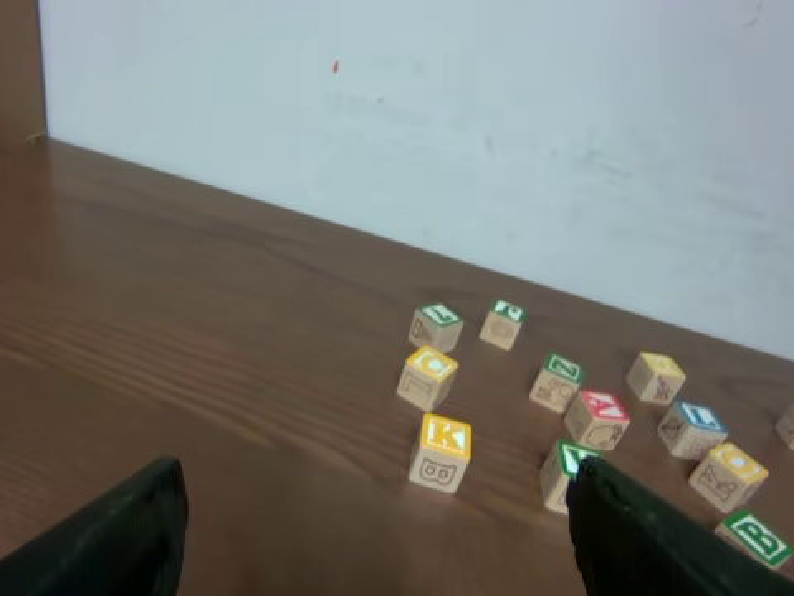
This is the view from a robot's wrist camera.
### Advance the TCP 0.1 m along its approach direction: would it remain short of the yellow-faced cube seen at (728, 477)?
yes

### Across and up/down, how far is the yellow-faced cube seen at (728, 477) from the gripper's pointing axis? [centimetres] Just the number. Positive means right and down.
[23.4, 18.8]

